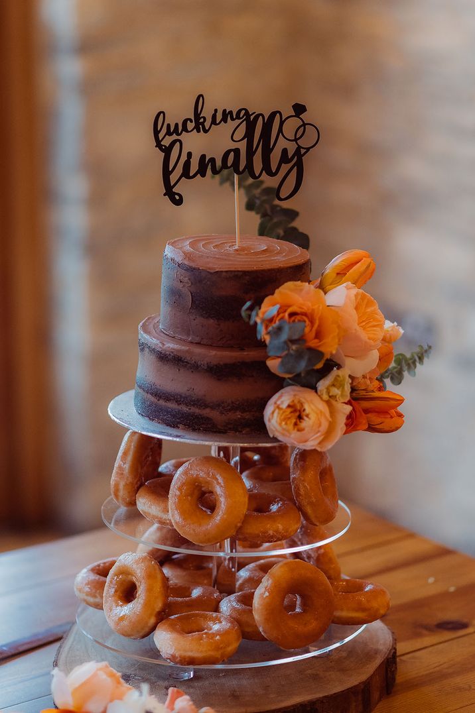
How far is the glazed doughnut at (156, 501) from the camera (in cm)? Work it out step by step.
Edges: (170, 475), (170, 527)
Real size ~ 7.0 cm
Size in pixels = 527 - 475 = 52 px
Focal length ~ 880 px
Distance from the camera = focal length * real size / size in pixels = 880 * 7.0 / 52 = 118.5 cm
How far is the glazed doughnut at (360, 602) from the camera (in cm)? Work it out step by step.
Edges: (334, 602), (389, 602)
Real size ~ 7.6 cm
Size in pixels = 389 - 334 = 55 px
Distance from the camera = focal length * real size / size in pixels = 880 * 7.6 / 55 = 121.6 cm
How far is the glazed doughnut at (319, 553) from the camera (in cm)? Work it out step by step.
Edges: (290, 540), (341, 574)
Real size ~ 8.9 cm
Size in pixels = sqrt((341 - 290)**2 + (574 - 540)**2) = 61 px
Distance from the camera = focal length * real size / size in pixels = 880 * 8.9 / 61 = 128.4 cm
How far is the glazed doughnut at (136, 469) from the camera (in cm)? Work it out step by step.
Edges: (147, 435), (125, 507)
Real size ~ 10.4 cm
Size in pixels = sqrt((147 - 125)**2 + (507 - 435)**2) = 75 px
Distance from the camera = focal length * real size / size in pixels = 880 * 10.4 / 75 = 122.0 cm
